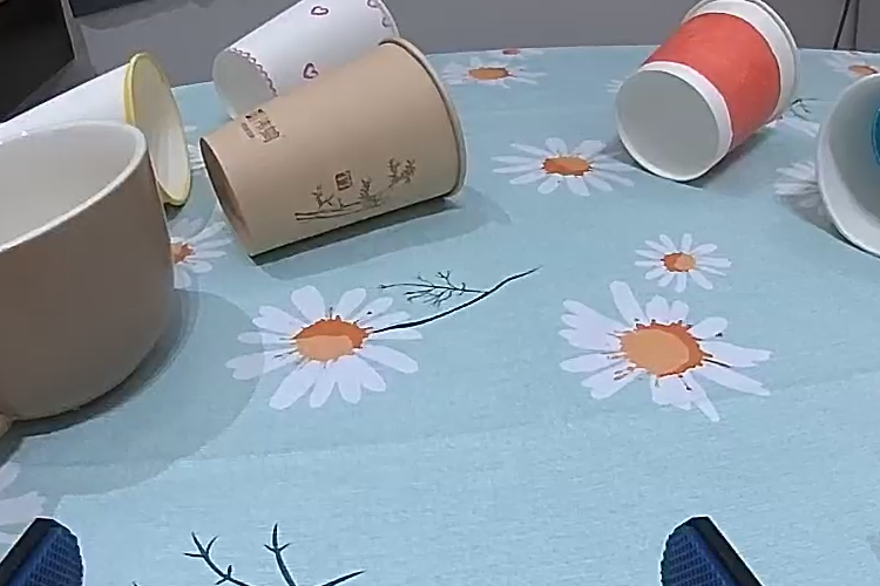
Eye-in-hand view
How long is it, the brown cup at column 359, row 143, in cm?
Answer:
9.3 cm
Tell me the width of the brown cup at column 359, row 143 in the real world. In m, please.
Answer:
0.056 m
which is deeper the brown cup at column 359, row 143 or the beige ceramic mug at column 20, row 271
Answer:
the brown cup
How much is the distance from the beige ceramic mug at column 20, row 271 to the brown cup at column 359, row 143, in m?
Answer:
0.134 m
